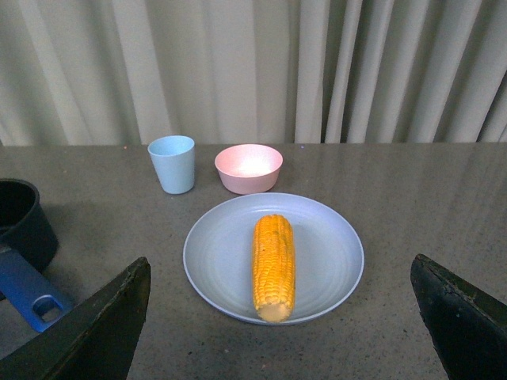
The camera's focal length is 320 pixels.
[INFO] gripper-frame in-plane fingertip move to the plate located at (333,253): right: 9.5 cm / down: 20.6 cm
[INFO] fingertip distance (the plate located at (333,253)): 33.3 cm
